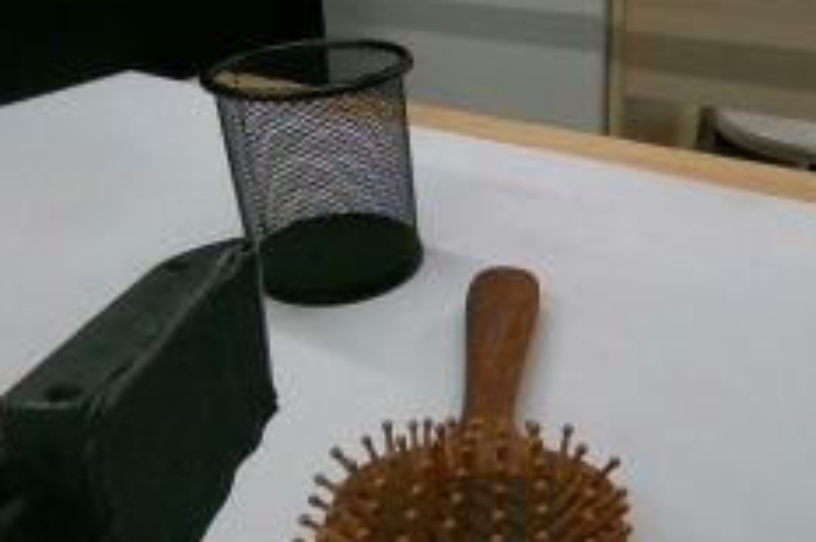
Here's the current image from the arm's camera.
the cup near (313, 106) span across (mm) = 76
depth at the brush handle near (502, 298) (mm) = 301
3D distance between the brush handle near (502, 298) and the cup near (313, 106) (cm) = 11
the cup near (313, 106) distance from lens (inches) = 12
